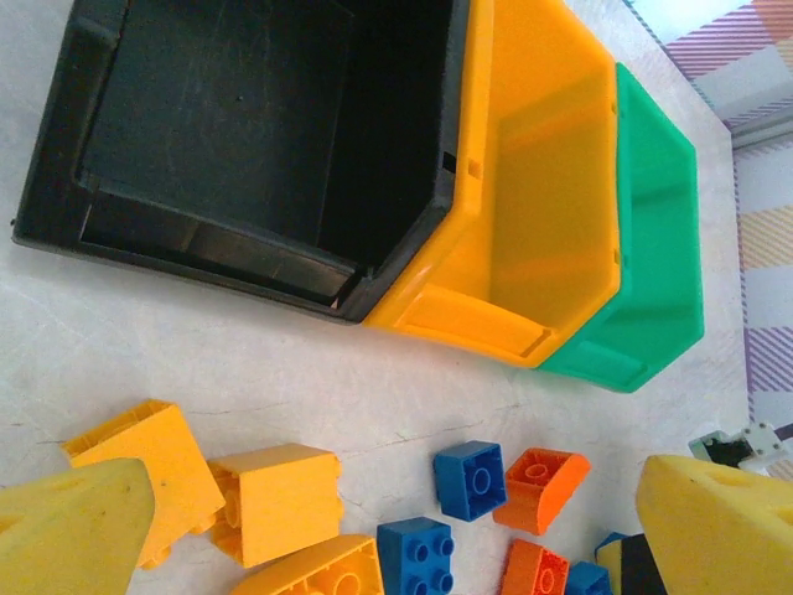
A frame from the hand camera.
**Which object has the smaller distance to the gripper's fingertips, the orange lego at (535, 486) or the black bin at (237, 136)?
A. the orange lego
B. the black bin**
B

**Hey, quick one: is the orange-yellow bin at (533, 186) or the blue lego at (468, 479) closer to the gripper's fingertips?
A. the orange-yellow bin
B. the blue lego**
B

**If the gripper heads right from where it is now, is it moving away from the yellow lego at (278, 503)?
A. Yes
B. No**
A

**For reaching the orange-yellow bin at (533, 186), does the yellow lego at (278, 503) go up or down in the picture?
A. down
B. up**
B

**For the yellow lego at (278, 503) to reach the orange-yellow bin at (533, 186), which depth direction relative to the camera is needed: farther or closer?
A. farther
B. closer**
A

